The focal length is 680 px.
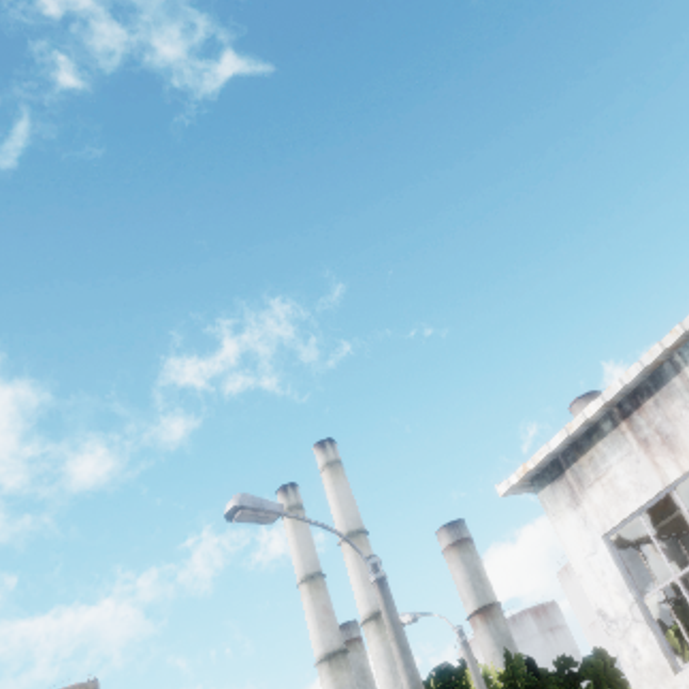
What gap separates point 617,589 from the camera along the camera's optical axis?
13.2 metres

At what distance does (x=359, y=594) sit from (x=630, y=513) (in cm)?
4329

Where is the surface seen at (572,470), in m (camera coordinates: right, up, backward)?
(4.92, -2.66, -14.28)

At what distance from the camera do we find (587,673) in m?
44.4

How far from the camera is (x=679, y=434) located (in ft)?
40.2

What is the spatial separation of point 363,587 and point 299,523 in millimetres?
11040

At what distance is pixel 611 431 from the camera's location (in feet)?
44.4

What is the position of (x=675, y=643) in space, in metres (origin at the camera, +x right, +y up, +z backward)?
(14.62, -13.06, -29.40)

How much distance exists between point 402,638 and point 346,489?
153 ft

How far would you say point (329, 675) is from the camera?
184 feet

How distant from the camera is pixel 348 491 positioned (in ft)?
191

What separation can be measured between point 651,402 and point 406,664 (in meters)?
6.43

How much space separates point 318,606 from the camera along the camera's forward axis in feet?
193

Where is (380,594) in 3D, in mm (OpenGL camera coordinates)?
(748, -4199, -12311)

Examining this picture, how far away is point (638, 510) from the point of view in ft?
42.9

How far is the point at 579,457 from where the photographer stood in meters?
14.2
